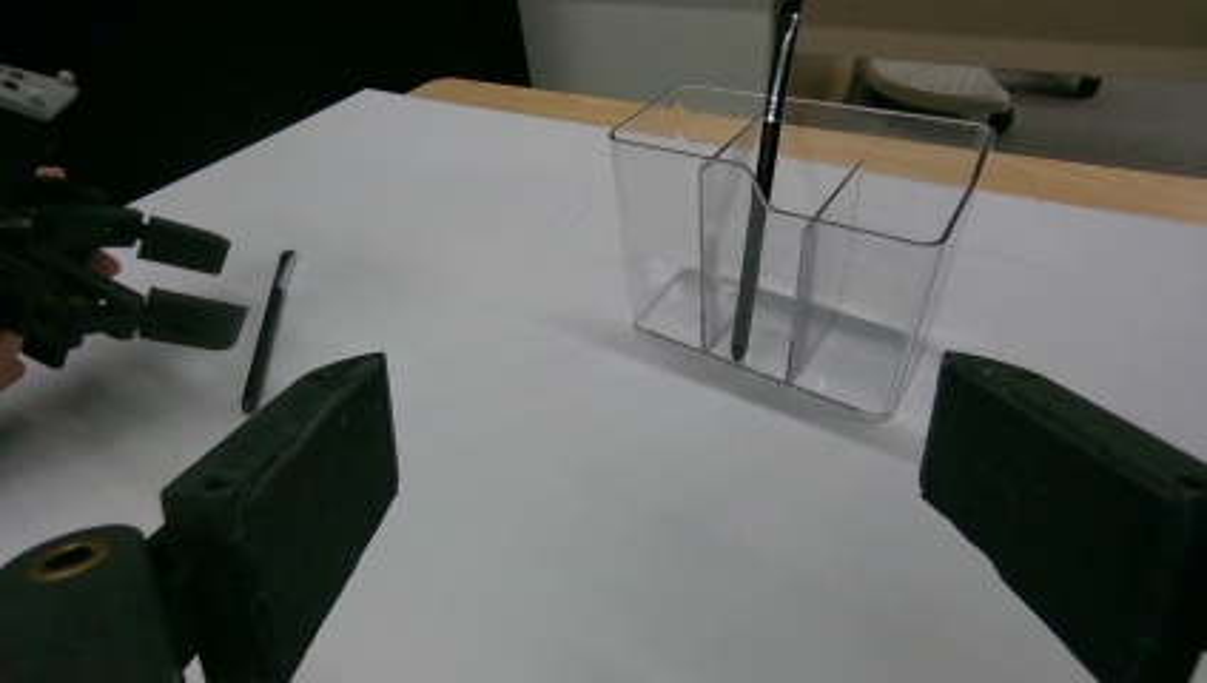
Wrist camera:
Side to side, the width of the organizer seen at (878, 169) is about 13cm.
